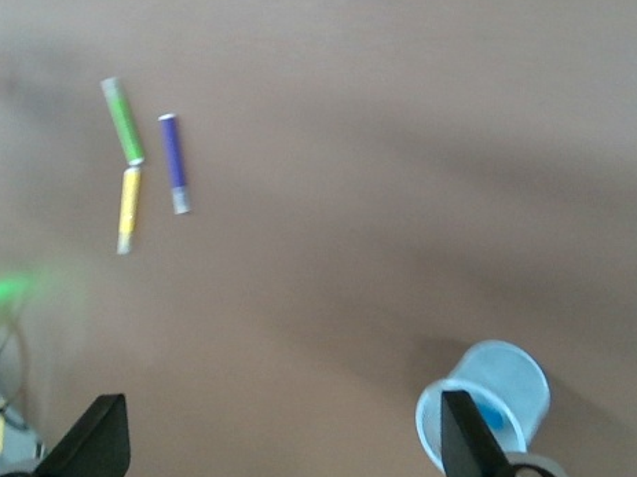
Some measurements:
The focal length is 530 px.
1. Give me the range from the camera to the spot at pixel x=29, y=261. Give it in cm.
Roughly 98.0cm
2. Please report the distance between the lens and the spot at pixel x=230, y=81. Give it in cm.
Roughly 63.6cm
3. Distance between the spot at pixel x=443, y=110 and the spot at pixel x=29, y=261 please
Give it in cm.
Roughly 82.7cm
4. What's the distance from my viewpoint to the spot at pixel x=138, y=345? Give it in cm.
Roughly 82.9cm
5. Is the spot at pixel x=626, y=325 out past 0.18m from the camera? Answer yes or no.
Yes
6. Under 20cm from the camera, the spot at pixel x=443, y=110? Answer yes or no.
No
